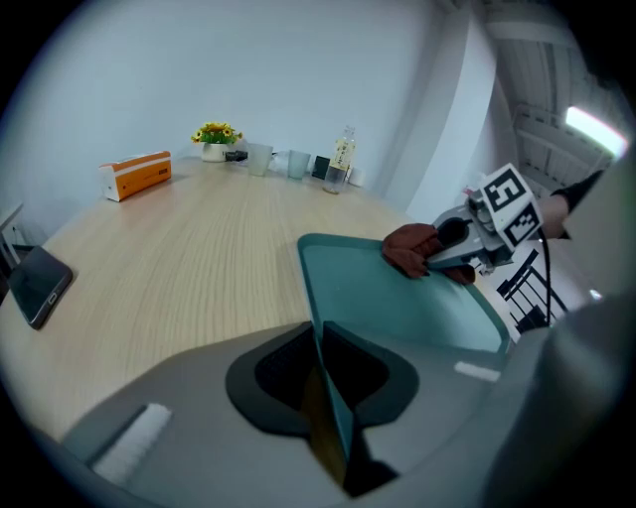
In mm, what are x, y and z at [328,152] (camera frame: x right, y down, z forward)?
(63, -578, 789)

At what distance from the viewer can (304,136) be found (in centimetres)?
69.7

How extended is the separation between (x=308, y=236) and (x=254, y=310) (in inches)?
4.54

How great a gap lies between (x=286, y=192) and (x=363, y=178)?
592mm

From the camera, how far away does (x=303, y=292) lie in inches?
5.53

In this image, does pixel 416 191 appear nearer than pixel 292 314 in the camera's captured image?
No

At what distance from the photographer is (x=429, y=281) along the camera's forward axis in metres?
0.205

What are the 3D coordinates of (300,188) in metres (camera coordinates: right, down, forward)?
(-0.052, -0.190, 0.435)

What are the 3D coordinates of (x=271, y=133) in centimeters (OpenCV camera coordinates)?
(-23.6, -60.4, 64.0)

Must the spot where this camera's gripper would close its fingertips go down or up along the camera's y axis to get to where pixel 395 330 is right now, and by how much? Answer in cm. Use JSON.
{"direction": "down", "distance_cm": 2.7}

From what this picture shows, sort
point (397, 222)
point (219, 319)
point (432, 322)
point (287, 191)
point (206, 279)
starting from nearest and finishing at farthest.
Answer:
point (219, 319), point (206, 279), point (432, 322), point (287, 191), point (397, 222)

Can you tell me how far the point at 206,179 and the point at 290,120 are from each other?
1.936 ft

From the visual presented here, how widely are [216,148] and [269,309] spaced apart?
0.707m

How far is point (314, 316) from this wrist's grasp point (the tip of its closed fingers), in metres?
0.022

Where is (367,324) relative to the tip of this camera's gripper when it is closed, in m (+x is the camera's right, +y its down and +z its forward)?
(0.039, 0.017, 0.020)

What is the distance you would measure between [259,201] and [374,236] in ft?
0.786

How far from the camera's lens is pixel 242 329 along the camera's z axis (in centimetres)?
9.6

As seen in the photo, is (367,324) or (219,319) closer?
(219,319)

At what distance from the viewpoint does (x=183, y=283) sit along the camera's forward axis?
10.6 centimetres

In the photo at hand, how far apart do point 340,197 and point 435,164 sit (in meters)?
0.841

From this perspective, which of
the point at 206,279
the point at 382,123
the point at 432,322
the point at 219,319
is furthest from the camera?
the point at 382,123

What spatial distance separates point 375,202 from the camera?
0.572 meters

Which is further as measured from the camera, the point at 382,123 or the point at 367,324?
the point at 382,123

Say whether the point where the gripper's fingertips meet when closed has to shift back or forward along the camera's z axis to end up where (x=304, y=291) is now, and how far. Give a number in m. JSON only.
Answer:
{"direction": "forward", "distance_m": 0.031}

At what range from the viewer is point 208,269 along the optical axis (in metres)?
0.127

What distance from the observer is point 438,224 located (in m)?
0.225

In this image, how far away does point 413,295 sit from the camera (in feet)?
0.540
